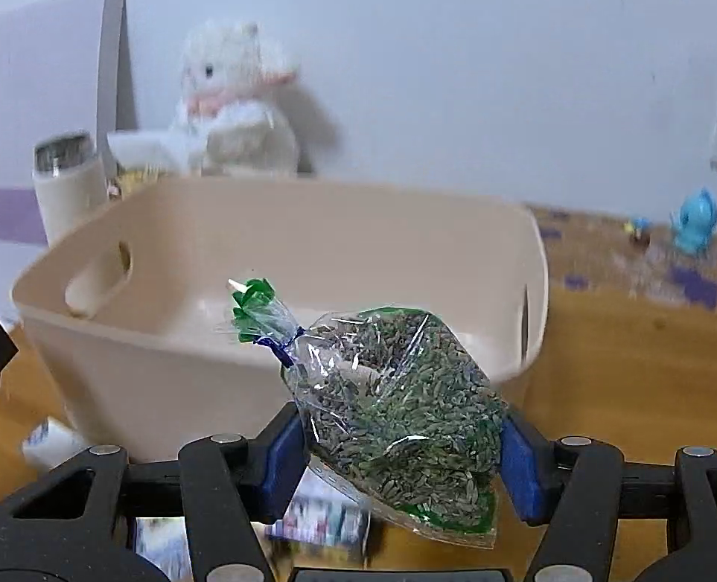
How far from the camera would you say point (155,141) is?
Looks like 54.2 cm.

Compared with point (461,531), is point (206,419) closer to the camera? True or false?
False.

If you measured from the camera, would point (249,215) or point (625,61) be closer?
It's point (249,215).

Please give distance of point (625,61) from point (255,36).
41.7 cm or so.

